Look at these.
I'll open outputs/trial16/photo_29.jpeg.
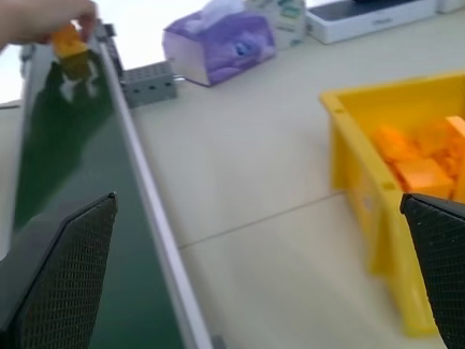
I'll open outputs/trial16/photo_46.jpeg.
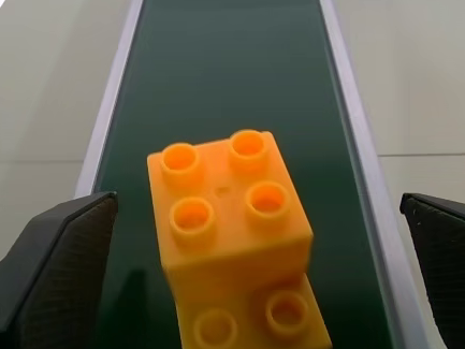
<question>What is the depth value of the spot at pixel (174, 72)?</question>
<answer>15.8 cm</answer>
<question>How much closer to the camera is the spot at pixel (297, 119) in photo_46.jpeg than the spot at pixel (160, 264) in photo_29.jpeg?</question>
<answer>6.7 cm</answer>
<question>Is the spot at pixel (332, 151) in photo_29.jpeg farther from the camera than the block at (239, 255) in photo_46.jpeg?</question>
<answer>yes</answer>
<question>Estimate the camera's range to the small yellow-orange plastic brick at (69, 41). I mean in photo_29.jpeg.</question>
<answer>49.0 cm</answer>
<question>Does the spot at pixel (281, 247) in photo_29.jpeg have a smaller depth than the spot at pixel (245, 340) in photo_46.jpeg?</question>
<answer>no</answer>
